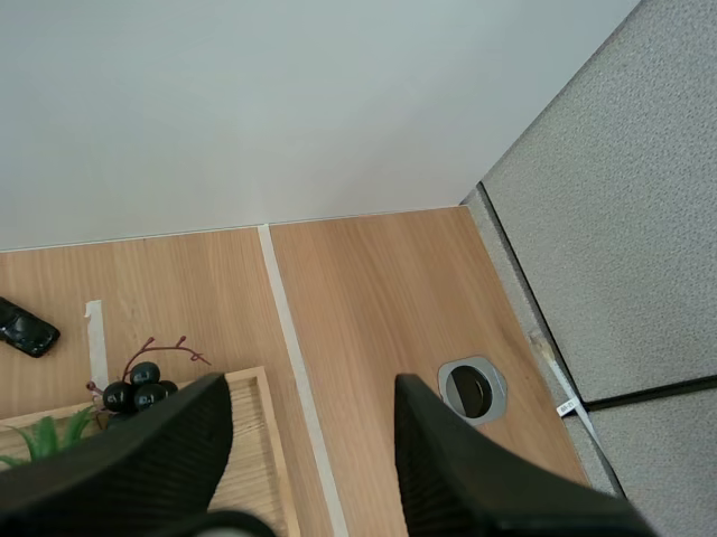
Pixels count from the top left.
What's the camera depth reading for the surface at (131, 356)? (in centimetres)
37.5 cm.
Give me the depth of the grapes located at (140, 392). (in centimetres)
29.9 cm.
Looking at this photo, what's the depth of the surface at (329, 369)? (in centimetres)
42.2 cm.
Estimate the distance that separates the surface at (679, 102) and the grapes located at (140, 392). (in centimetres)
44.5 cm.
